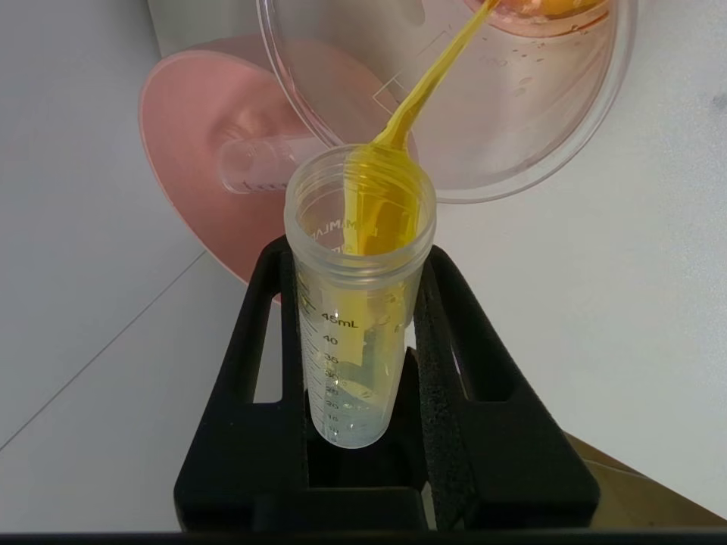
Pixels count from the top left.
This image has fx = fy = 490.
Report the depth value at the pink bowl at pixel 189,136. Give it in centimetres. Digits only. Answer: 25.7
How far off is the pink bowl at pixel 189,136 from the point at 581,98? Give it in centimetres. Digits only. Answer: 18.9
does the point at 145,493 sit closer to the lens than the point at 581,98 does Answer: Nope
